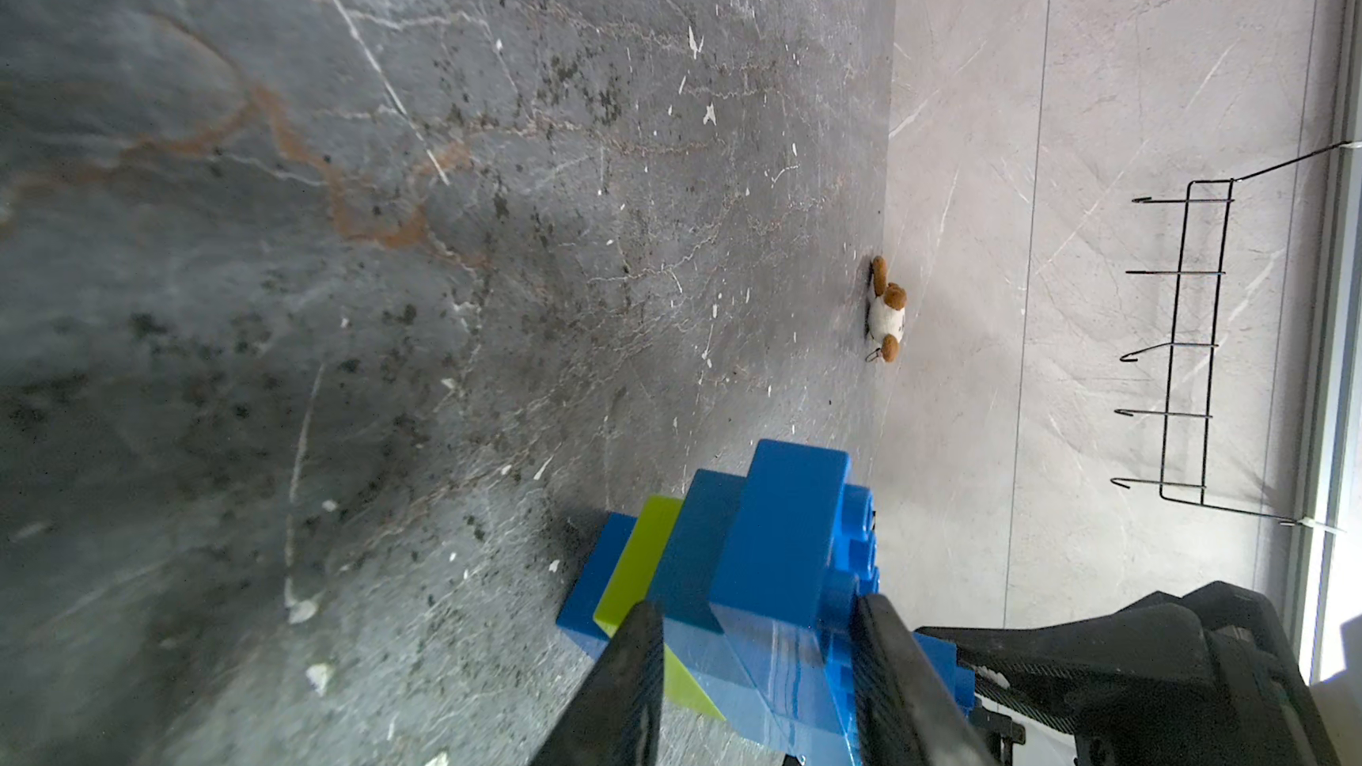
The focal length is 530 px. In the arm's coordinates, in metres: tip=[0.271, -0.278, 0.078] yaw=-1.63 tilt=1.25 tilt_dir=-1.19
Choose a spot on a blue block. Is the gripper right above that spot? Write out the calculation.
Blue block: pixel (578, 625)
Where the gripper would land: (757, 633)
Offset right in the image ≈ 0.024 m, after correcting for the viewing angle (in raw pixels, the point is left of the landing spot)
Offset up in the image ≈ -0.024 m
Image right, in the arm's axes = (cos(yaw), sin(yaw)) = (cos(-1.63), sin(-1.63)) = (-0.059, -0.998)
Image up, in the arm's axes = (-sin(yaw), cos(yaw)) = (0.998, -0.059)
Move = offset right × image right + offset up × image up = 0.024 × (-0.059, -0.998) + (-0.024) × (0.998, -0.059) = (-0.025, -0.023) m
Goal = tip + move = (0.271, -0.278) + (-0.025, -0.023) = (0.246, -0.301) m
Length of the move = √((-0.025)² + (-0.023)²) = 0.034 m
Lined up (within 0.02 m)? 0.034 ≥ 0.02, so no
